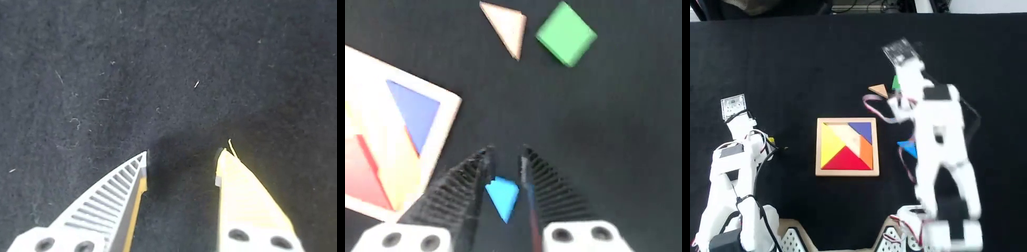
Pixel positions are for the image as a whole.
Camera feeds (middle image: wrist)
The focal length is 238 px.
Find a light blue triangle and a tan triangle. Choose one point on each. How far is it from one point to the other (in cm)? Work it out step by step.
Light blue triangle: at (502, 197), depth: about 21.1 cm
Tan triangle: at (506, 25), depth: about 20.6 cm
Difference in the image plane: about 15.0 cm
Depth difference = 21.1 - 20.6 = 0.5 cm
Total distance = sqrt(difference in the image plane^2 + depth difference^2) = sqrt(15.0^2 + 0.5^2) = 15.0 cm
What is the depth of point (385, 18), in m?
0.193
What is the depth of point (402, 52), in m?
0.197
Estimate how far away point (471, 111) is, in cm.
20.9
